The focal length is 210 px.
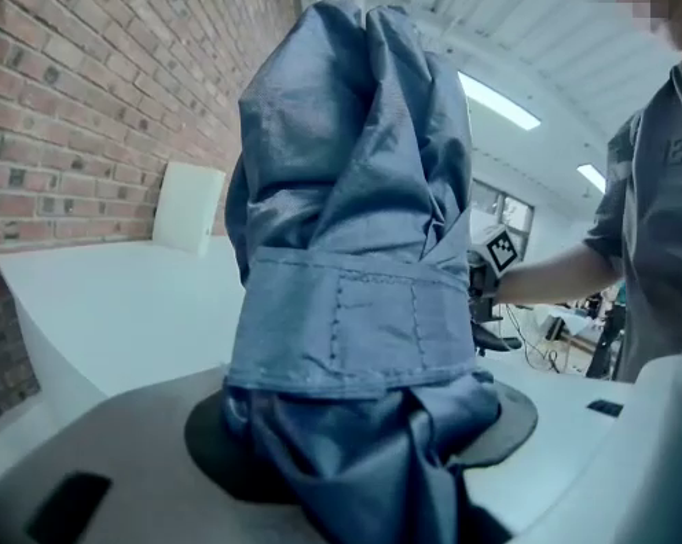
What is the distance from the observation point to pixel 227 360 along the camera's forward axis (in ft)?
0.92

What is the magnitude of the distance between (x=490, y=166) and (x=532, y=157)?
75.5 centimetres

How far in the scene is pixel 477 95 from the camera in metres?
1.23

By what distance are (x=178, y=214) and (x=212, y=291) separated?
17.32 inches

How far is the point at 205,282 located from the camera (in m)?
0.51

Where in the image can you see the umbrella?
(352, 296)

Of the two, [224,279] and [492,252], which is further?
[224,279]

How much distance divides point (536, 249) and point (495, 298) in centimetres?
460.8

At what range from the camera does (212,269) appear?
606mm

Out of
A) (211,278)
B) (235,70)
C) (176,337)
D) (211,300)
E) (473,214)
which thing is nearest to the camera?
(176,337)

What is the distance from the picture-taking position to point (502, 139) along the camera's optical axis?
6.846 feet

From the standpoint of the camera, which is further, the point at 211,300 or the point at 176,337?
the point at 211,300

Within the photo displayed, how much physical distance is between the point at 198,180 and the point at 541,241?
5.11 meters

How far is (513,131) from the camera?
181.3 cm

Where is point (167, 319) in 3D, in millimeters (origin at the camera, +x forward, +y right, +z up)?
(307, -302, -89)

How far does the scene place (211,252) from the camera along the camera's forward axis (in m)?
0.79

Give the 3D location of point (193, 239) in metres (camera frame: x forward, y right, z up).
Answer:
(0.682, -0.550, 0.108)

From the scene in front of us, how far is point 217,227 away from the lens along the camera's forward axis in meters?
1.17
